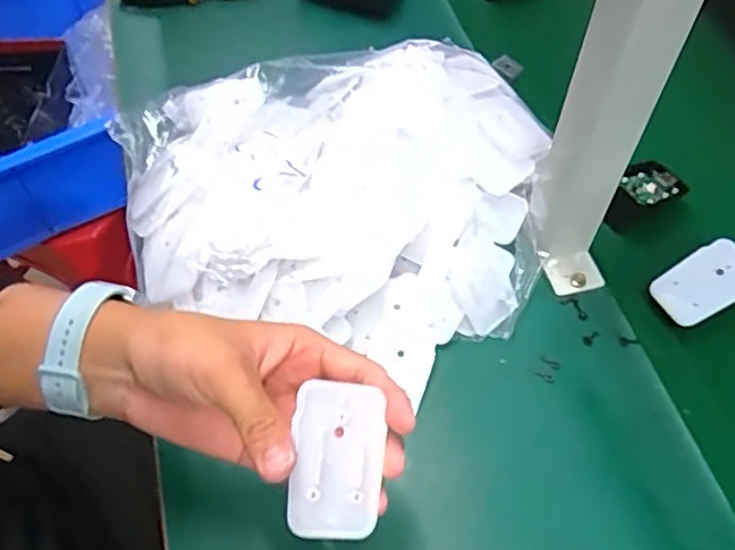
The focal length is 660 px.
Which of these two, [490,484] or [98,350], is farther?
[490,484]

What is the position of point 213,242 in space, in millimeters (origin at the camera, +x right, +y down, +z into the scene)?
(-112, -23, 480)

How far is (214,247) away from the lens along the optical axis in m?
0.476

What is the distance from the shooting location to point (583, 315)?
1.598ft

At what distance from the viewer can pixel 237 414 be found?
29.3 cm

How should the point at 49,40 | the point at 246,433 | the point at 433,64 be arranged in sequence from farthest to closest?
the point at 49,40
the point at 433,64
the point at 246,433

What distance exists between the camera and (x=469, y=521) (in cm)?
40.8

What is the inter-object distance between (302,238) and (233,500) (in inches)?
7.38

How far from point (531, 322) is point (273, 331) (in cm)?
22.4

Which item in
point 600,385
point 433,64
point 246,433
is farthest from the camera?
point 433,64

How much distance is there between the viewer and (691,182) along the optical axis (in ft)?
1.864

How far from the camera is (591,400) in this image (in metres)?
0.447

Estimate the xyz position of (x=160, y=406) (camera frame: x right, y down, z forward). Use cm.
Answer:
(-10.5, 6.7, 32.8)

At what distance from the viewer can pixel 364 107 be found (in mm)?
543

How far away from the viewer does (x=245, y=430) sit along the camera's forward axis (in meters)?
0.291

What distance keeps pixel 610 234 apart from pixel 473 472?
0.240m

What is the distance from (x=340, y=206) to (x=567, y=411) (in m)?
0.218

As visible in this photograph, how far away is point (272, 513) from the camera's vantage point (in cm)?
41.9

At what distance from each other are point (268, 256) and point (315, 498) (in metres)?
0.220

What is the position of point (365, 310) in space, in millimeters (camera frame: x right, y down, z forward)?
(-1, 26, 471)

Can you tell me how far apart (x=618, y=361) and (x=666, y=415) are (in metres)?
0.048

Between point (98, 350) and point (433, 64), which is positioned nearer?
point (98, 350)
